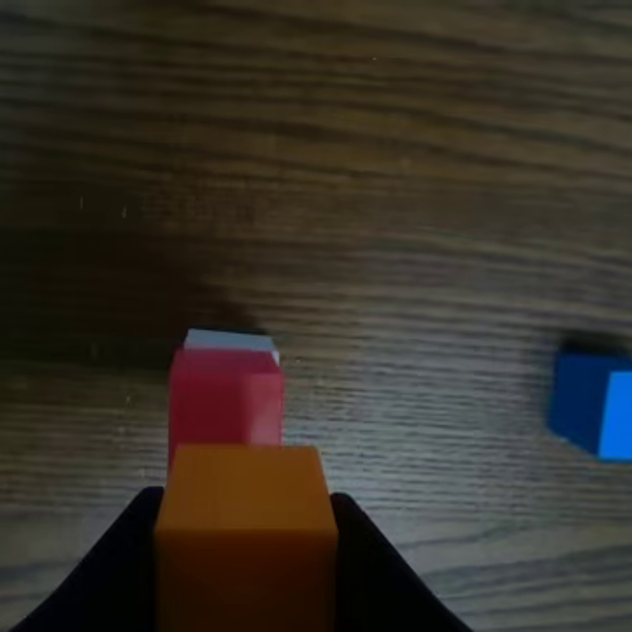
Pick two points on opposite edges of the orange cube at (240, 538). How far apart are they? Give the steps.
Physical size ≈ 2.5 cm
Opposite edges: (155, 538), (336, 538)
Size in pixels = 336 − 155 = 181 px
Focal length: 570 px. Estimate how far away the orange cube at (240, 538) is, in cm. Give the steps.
Distance from the camera = focal length × physical size ÷ size in pixels = 570 × 2.5 ÷ 181 = 7.9 cm
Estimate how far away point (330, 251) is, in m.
0.177
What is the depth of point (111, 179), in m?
0.171
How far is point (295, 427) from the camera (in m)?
0.182
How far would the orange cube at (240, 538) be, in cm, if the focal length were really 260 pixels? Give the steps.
Distance from the camera = focal length × physical size ÷ size in pixels = 260 × 2.5 ÷ 181 = 3.6 cm
